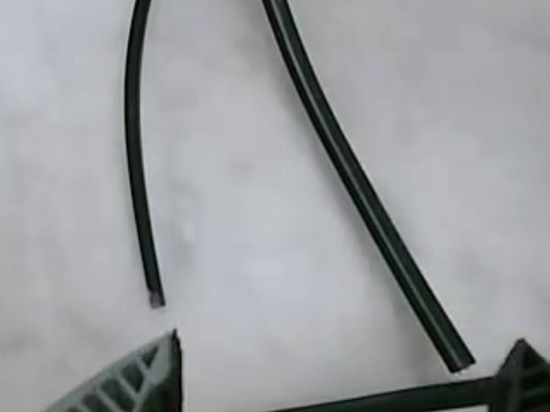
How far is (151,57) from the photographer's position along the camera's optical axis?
0.155 metres

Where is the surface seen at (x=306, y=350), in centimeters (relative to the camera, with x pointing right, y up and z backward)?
(0.6, -2.6, -14.3)

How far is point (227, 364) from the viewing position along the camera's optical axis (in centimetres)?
14.6

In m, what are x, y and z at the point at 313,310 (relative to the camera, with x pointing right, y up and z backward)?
(0.007, -0.019, -0.143)

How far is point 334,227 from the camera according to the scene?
144 mm

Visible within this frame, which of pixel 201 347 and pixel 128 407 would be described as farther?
pixel 201 347

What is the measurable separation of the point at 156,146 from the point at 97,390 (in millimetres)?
59

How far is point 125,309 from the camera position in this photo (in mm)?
151

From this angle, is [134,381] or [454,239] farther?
[454,239]

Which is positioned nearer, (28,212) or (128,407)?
(128,407)

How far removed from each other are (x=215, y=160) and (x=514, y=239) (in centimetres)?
5.5

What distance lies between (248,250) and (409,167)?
3.3 cm

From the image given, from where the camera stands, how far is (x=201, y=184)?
15.0 cm

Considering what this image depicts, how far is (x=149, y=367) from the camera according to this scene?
0.373ft

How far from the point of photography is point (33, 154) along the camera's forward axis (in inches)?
6.26

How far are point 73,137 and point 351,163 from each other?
5.7 centimetres

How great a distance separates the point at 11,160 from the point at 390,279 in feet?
0.265

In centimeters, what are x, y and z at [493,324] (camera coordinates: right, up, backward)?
(3.7, -2.0, -13.7)

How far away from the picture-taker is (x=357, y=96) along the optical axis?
146 mm

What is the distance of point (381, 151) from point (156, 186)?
0.043 meters

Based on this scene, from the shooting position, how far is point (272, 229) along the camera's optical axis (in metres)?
0.147
